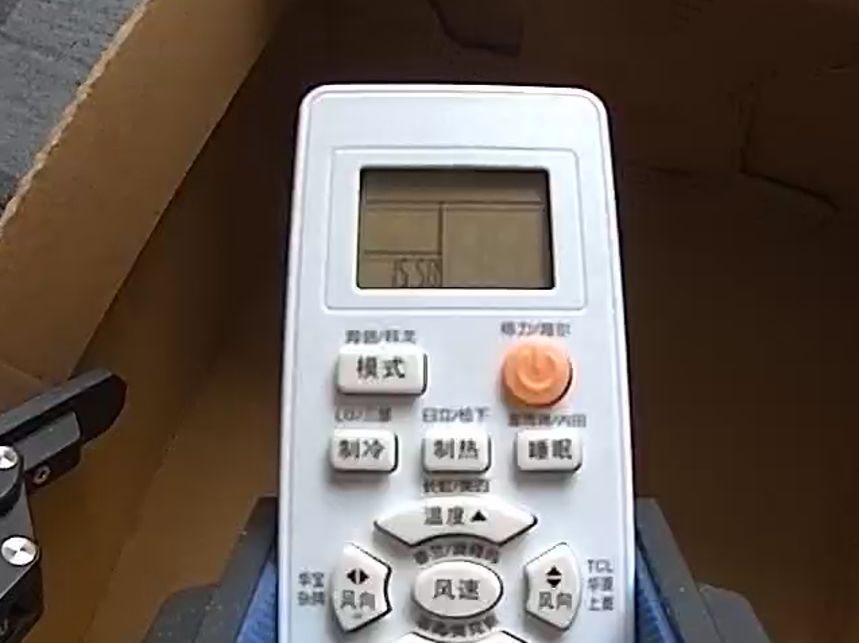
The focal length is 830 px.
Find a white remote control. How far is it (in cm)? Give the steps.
Position in the image: (456, 426)
Edge pixels: (279, 532), (633, 532)
Apparent size = 633 − 279 = 354 px
Real size ≈ 4.5 cm
Distance = focal length × real size ÷ apparent size = 830 × 4.5 ÷ 354 = 10.6 cm
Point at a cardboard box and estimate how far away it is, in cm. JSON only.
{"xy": [852, 127], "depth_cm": 20.4}
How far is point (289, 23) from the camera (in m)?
0.237
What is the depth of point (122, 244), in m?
0.195
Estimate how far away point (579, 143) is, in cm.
11.6
